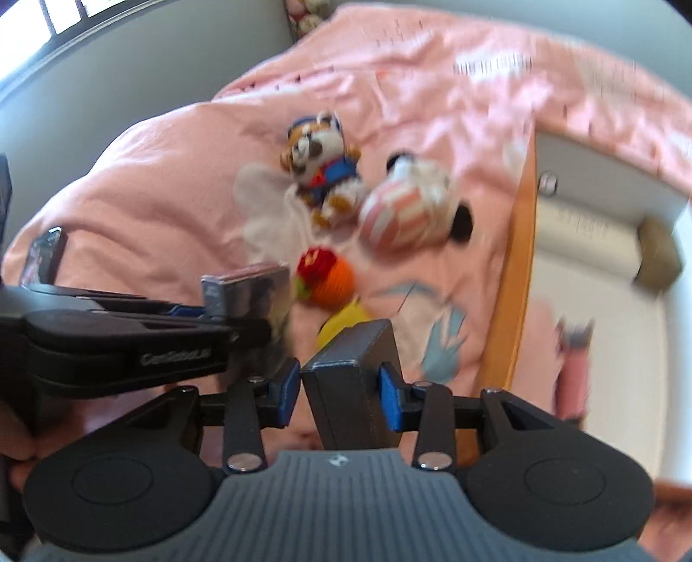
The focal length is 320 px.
How far from the camera would you say the point at x=489, y=84 is, in inches? Roughly is fine.
Answer: approx. 19 in
Depth of the point at x=590, y=213 from the viewer, in inches? Roughly is fine.
Answer: approx. 11 in
Quick one: depth of the point at x=540, y=93, in inches? Roughly is fine.
Answer: approx. 16 in
Which is closer to the camera if you compare the point at x=164, y=448 and the point at x=501, y=374?
Answer: the point at x=164, y=448
Identify whichever of the point at x=365, y=90 and the point at x=264, y=384 lies farther from the camera.
Answer: the point at x=365, y=90
Kindly provide the distance between the point at x=365, y=90 and the point at x=501, y=374. Use inches. Roughly is fine.
Answer: approx. 17 in
